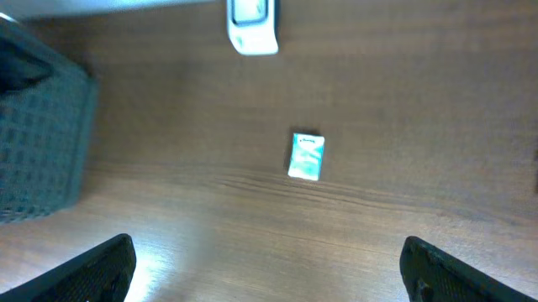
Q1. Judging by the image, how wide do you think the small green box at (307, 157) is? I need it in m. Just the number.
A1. 0.056

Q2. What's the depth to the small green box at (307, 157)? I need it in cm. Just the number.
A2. 46.8

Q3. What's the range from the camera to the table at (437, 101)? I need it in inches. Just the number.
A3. 17.7

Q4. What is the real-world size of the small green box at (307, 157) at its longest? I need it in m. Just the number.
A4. 0.078

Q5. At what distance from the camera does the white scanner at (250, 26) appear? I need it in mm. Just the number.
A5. 502

